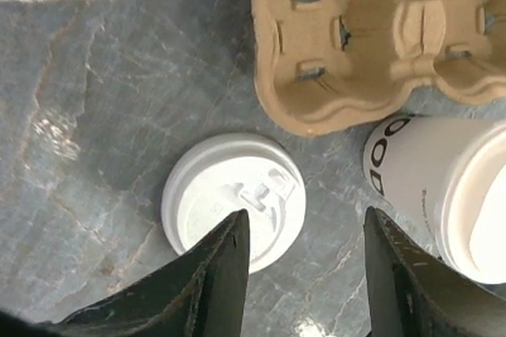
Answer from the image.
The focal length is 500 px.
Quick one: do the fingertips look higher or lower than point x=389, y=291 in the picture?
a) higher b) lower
a)
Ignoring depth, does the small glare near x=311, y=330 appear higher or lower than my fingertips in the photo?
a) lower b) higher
a)
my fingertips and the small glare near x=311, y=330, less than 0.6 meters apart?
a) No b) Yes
b)
